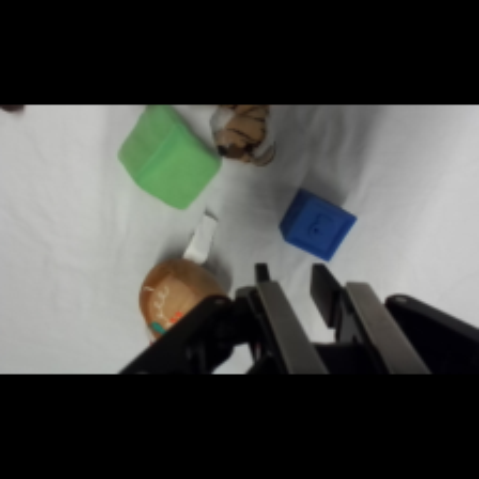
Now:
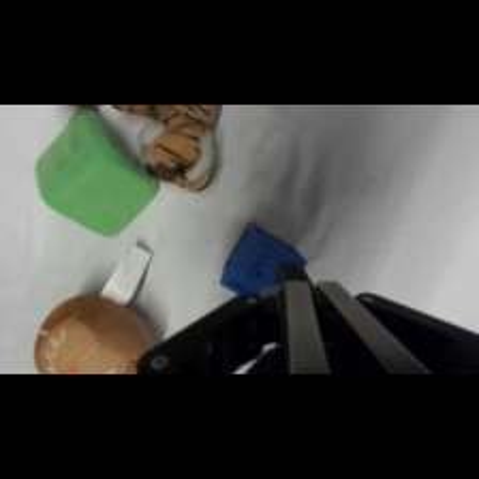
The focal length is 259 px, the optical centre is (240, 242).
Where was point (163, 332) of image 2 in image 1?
[230, 285]
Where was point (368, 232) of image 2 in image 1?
[404, 189]
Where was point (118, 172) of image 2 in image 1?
[195, 154]
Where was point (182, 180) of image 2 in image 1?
[249, 157]
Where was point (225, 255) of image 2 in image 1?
[279, 218]
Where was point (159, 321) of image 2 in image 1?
[225, 276]
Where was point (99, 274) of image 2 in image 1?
[174, 241]
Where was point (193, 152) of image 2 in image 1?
[259, 132]
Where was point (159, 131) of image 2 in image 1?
[230, 116]
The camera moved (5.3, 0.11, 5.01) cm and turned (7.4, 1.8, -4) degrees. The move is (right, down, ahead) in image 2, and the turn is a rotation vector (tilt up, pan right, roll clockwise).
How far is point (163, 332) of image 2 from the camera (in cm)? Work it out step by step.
Match in image 1: (230, 285)
Lens distortion: small
Corrected for the turn = (230, 285) rotated by (-7.4, -1.8, 4) degrees = (217, 319)
Shift in x = 217 − 163 = 54 px
Pixels from centre = 217 − 240 = -23 px
Depth = (focal length × move right − pixels from centre × move ahead) ÷ shift = (259 × 5.3 − (-23) × 5.01) ÷ 54 = (1372.7 − (-115.23)) ÷ 54 = 1487.93 ÷ 54 = 27.6 cm
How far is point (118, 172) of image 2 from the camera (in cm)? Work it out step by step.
Match in image 1: (195, 154)
Lens distortion: small
Corrected for the turn = (195, 154) rotated by (-7.4, -1.8, 4) degrees = (193, 186)
Shift in x = 193 − 118 = 75 px
Pixels from centre = 193 − 240 = -47 px
Depth = (focal length × move right − pixels from centre × move ahead) ÷ shift = (259 × 5.3 − (-47) × 5.01) ÷ 75 = (1372.7 − (-235.47)) ÷ 75 = 1608.17 ÷ 75 = 21.4 cm
